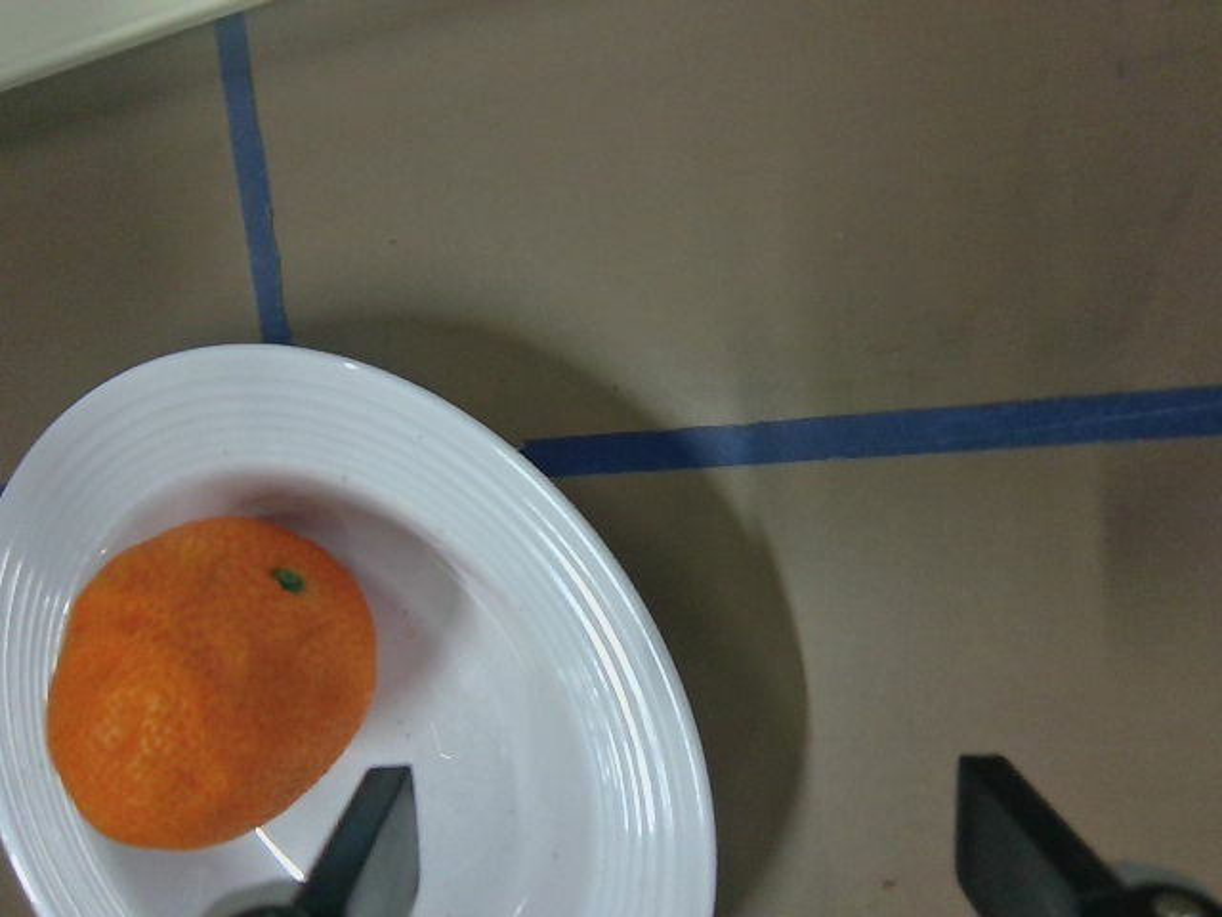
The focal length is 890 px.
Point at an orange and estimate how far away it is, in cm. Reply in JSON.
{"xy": [218, 663], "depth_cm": 18.2}
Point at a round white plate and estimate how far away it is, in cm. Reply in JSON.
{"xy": [531, 705], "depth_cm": 22.1}
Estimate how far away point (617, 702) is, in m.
0.193
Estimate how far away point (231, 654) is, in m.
0.184
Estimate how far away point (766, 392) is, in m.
0.201
